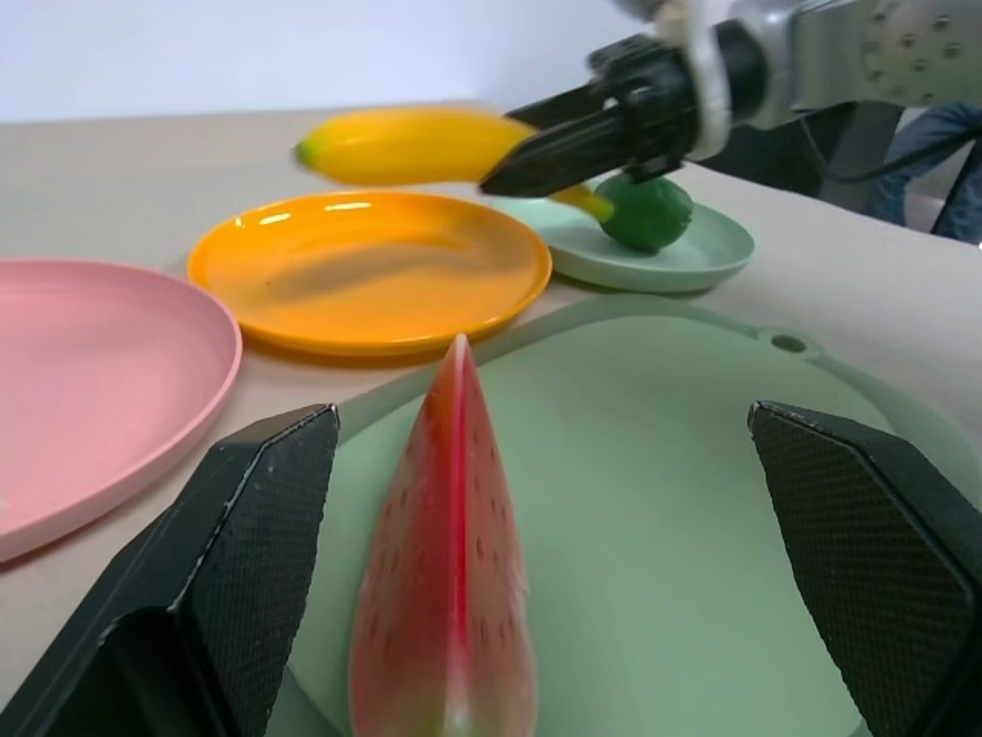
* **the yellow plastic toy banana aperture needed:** 32 mm
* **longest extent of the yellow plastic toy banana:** 95 mm
